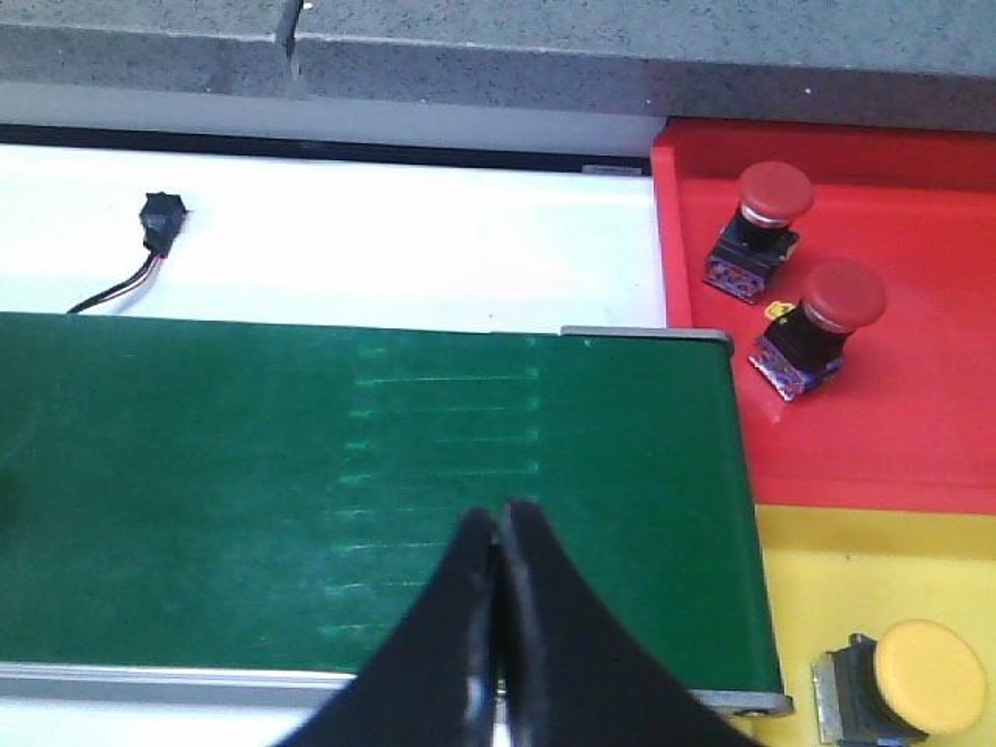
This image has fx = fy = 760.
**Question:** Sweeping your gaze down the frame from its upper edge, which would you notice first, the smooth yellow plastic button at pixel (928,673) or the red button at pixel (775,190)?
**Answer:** the red button

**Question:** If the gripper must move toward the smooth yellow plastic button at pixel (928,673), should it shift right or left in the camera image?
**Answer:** right

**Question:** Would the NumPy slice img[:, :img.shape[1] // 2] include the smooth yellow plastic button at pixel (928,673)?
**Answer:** no

